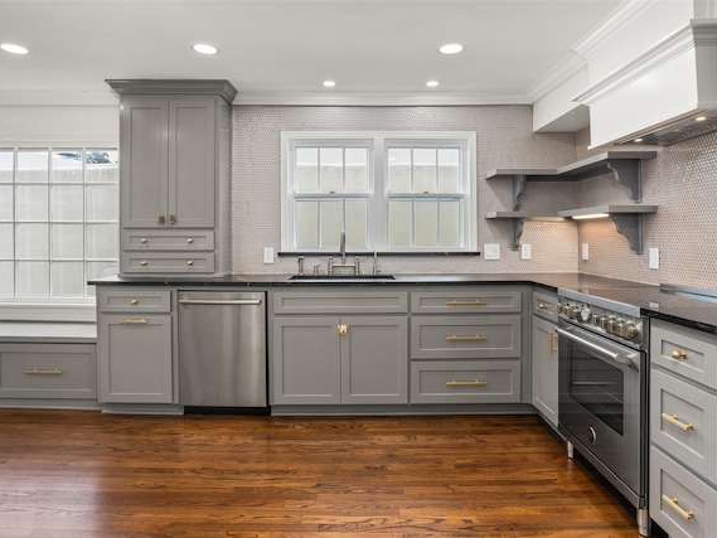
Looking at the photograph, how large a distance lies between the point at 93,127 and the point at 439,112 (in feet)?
9.33

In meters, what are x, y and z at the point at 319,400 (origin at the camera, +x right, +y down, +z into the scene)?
(-0.27, 0.90, 3.38)

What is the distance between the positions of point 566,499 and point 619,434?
0.42 m

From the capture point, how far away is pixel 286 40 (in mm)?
2962

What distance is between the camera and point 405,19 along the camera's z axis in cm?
267

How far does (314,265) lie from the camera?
401 cm

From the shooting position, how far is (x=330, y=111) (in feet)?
13.1

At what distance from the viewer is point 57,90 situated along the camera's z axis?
4.04 meters

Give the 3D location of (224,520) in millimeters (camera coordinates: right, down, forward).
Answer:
(-574, 1087, 2148)

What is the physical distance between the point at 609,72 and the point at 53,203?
425cm

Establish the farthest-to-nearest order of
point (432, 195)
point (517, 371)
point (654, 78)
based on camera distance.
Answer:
1. point (432, 195)
2. point (517, 371)
3. point (654, 78)

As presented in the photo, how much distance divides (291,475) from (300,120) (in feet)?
8.85

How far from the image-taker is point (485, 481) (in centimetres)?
244

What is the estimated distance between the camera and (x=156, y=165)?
3.68m

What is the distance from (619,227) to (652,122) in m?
0.97

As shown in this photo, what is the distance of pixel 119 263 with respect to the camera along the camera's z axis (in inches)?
150

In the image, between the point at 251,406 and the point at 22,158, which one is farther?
the point at 22,158

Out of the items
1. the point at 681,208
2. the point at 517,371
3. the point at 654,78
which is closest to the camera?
the point at 654,78

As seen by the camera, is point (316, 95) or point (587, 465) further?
point (316, 95)

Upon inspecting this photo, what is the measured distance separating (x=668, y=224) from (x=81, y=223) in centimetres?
434

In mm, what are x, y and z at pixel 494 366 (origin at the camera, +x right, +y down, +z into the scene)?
(933, 664, 3346)

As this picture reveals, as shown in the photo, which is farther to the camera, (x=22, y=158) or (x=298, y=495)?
(x=22, y=158)

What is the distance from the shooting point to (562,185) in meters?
3.98
